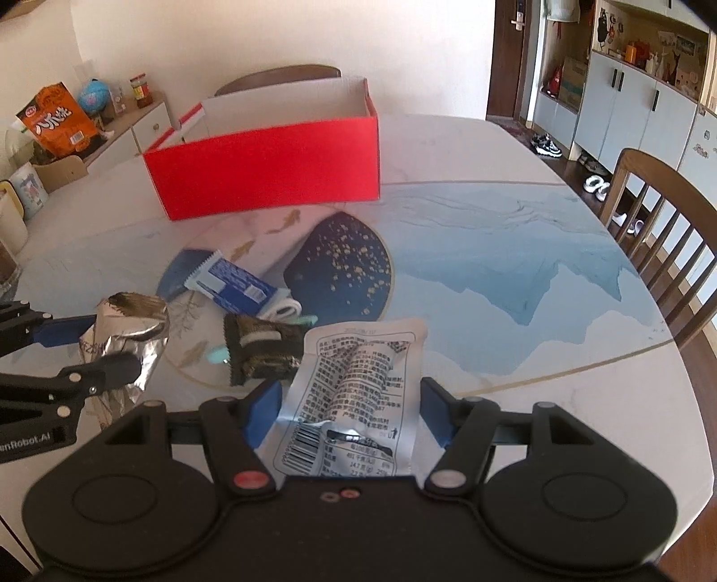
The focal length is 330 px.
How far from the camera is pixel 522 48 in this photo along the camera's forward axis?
1981 mm

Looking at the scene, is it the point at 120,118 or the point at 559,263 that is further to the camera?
the point at 120,118

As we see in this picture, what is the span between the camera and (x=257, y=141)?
1.019 ft

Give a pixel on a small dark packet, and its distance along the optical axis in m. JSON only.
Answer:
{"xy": [260, 352], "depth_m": 0.207}

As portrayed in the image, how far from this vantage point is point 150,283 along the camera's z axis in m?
0.318

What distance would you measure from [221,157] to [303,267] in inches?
6.26

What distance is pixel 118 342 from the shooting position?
0.150 metres

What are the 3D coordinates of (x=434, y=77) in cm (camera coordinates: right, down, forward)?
(32.1, -87.5, 102.7)

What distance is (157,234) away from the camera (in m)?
0.376

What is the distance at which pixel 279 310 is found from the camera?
27.0cm

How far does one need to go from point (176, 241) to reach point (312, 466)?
1.126 feet

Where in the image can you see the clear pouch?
(354,390)

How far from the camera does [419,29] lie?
0.873 meters

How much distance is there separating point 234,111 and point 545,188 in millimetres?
497

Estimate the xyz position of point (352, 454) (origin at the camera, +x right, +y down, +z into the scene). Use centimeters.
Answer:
(0.1, 5.7, 11.9)

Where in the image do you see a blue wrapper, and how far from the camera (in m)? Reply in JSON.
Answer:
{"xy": [229, 287], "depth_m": 0.281}

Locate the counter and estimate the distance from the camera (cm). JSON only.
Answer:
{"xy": [516, 278], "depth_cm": 29.3}

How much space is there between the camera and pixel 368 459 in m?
0.118

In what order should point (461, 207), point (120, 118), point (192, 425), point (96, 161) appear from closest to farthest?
point (192, 425), point (461, 207), point (96, 161), point (120, 118)

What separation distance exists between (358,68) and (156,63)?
778 millimetres

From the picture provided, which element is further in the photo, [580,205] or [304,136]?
[580,205]
